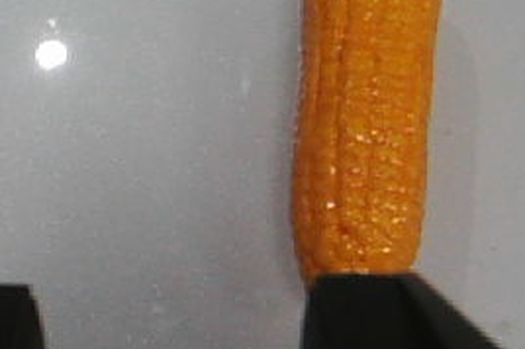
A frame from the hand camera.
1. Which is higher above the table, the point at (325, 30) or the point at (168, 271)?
point at (325, 30)
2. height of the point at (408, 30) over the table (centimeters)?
4.2
